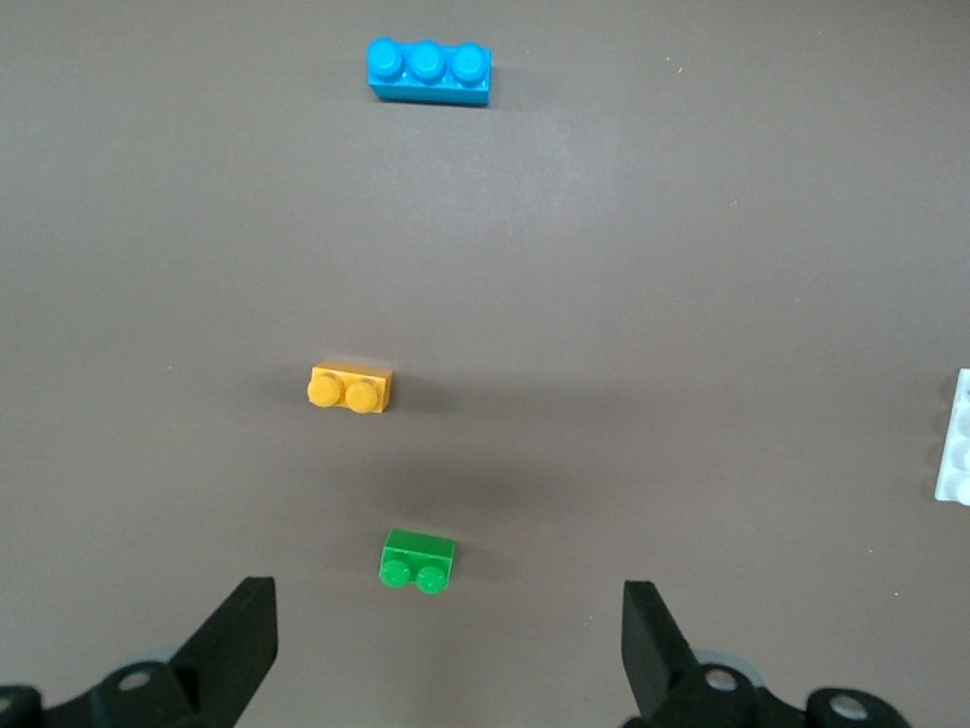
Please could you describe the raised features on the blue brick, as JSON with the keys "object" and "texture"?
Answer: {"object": "blue brick", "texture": "a row of round raised bumps"}
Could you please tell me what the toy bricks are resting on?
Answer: The toy bricks are resting on a flat grey surface.
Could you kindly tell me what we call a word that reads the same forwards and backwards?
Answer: A palindrome
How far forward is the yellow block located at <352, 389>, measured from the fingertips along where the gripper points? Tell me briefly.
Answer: 32.0 cm.
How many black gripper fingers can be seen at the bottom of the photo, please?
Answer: There are two black gripper fingers.
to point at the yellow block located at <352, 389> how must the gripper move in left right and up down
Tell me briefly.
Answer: Approximately 10.3 cm to the left and 1.9 cm up.
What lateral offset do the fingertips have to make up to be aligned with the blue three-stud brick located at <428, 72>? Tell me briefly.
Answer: 3.6 cm to the left, approximately.
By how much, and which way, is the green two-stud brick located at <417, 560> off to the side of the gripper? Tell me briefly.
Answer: It comes to 5.5 cm to the left.
